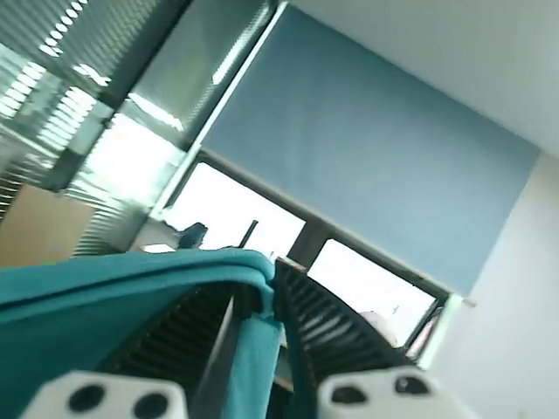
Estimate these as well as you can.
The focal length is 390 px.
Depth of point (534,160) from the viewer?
Looks like 276.4 cm.
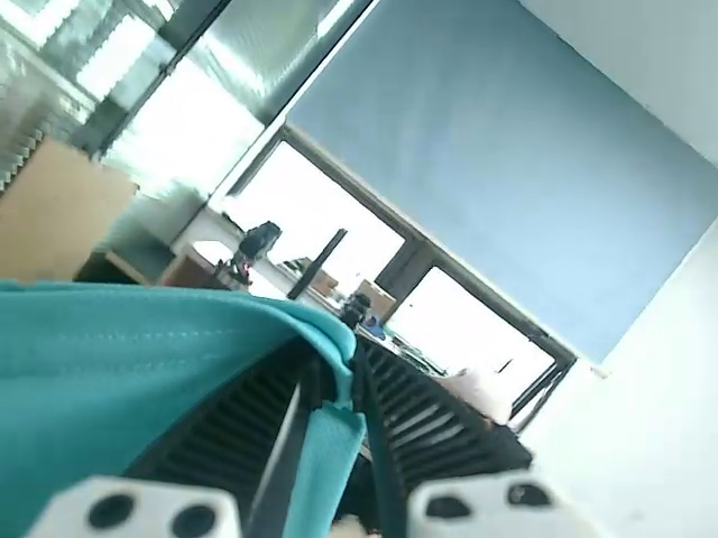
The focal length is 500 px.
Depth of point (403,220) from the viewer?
Looks like 261.8 cm.
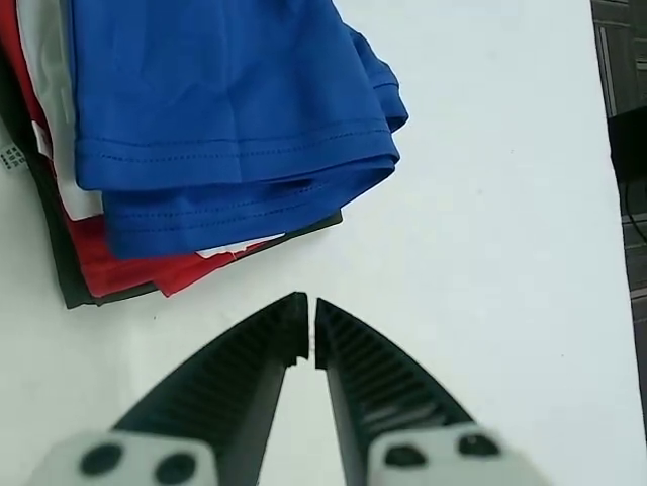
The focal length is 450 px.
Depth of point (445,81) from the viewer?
Looks like 31.4 cm.
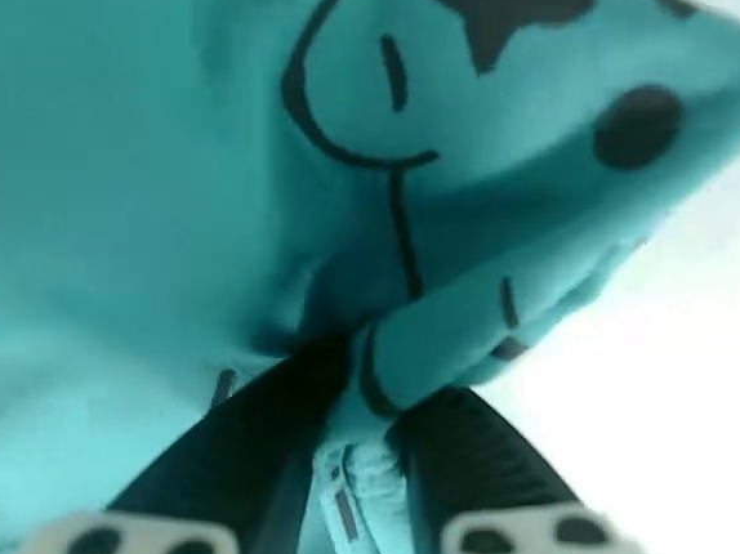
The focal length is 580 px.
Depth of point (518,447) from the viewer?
Looks like 9.8 cm.
